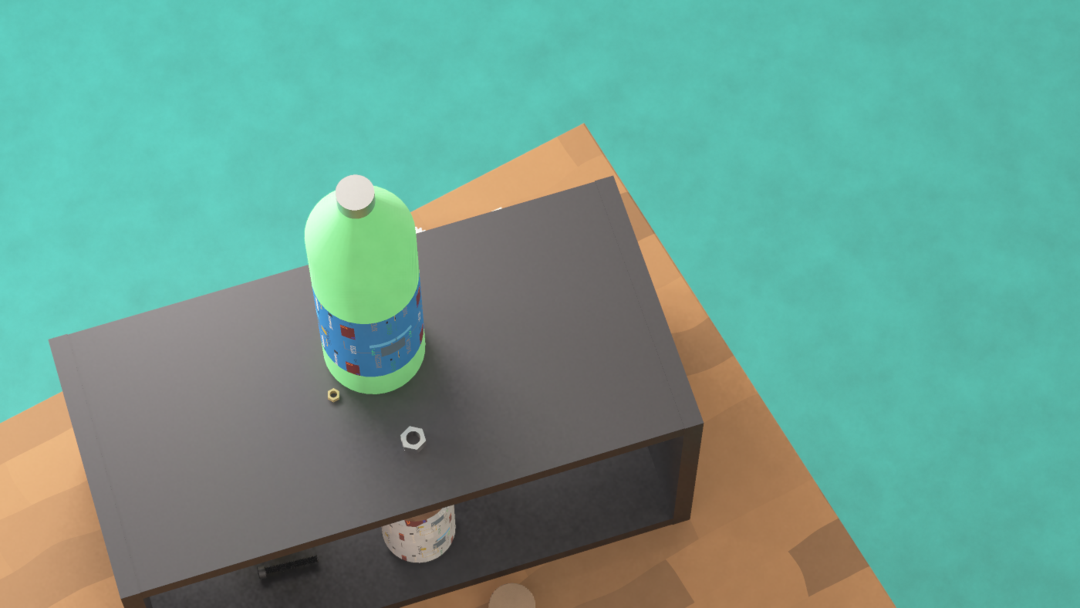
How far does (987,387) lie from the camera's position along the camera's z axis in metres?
3.647

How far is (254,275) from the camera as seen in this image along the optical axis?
12.145 ft

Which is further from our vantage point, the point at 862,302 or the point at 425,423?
the point at 862,302

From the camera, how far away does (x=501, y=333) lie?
2651mm

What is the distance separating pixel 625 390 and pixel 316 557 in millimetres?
363

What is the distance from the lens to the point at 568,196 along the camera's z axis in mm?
2702

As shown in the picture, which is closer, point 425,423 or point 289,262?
point 425,423

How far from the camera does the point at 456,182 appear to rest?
147.68 inches

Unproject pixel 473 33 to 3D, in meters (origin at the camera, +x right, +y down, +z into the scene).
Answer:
(-0.083, -0.337, 3.831)

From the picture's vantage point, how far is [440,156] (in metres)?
3.765

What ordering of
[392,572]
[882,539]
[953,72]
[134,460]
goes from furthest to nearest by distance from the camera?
1. [953,72]
2. [882,539]
3. [392,572]
4. [134,460]

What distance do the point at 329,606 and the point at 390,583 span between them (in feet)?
0.196

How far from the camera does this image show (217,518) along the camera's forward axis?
258.4 centimetres

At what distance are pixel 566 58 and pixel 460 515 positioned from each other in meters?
1.111

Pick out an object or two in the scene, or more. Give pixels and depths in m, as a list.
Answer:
- nut (413,447): 2.599 m

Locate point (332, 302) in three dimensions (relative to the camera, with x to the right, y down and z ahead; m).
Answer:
(-0.166, -0.001, 2.464)

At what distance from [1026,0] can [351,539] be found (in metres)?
1.423

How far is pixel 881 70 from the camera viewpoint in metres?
3.812
